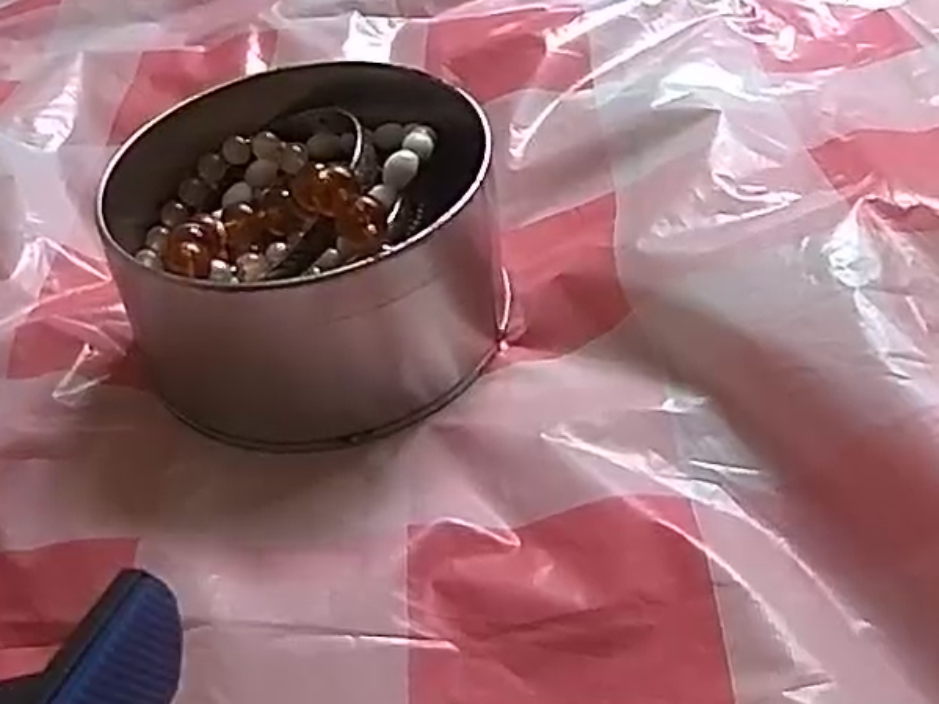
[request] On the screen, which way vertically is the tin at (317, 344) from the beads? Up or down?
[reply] down
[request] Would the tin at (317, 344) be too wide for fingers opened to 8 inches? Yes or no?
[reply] no
